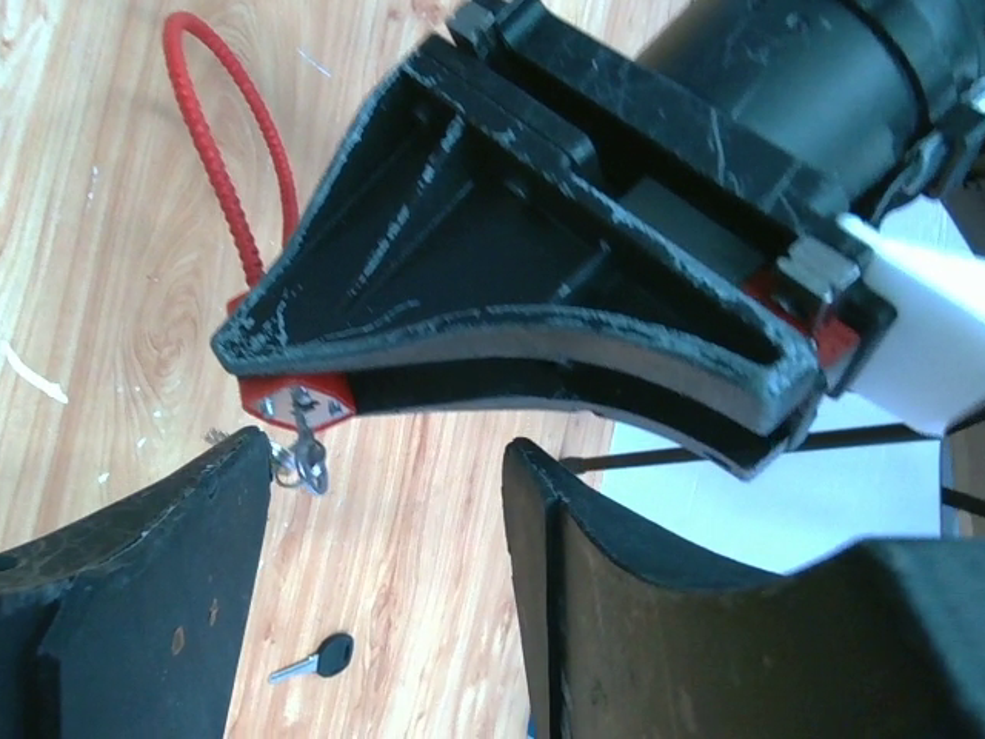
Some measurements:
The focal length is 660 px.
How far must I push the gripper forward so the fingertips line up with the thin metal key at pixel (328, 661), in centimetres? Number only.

4.0

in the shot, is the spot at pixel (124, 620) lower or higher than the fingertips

lower

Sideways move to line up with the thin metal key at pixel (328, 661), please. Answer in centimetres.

4.6 to the left

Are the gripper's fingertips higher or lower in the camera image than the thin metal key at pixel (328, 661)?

higher

